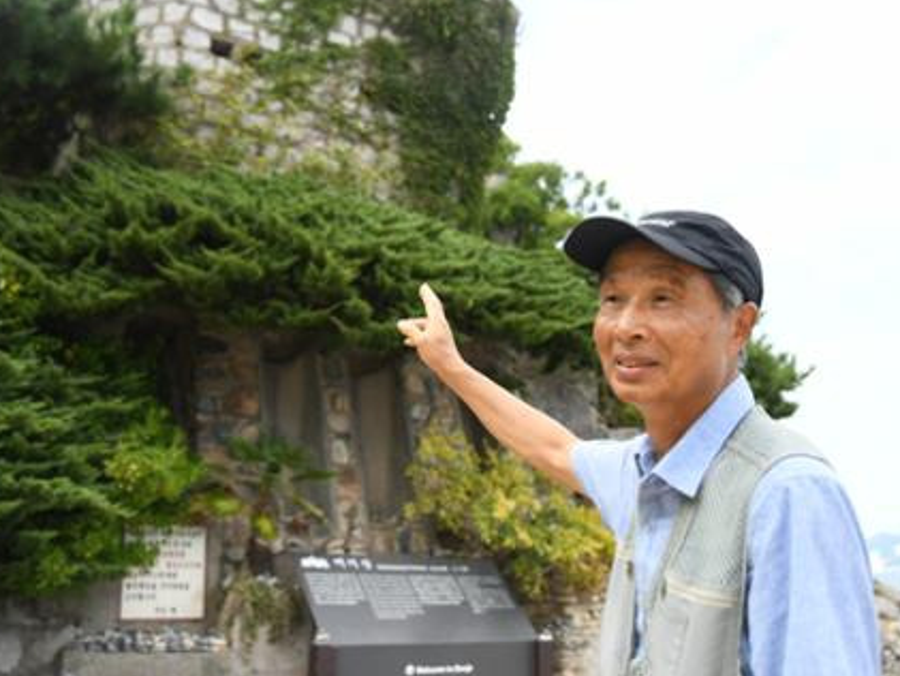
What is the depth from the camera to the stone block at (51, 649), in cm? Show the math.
Edge pixels: (66, 624), (31, 667)
True size across the view ≈ 36.5 cm
Size in pixels = √((66 − 31)² + (667 − 624)²) = 55 px
Focal length ≈ 1050 px
Distance = focal length × true size ÷ size in pixels = 1050 × 36.5 ÷ 55 = 696.8 cm
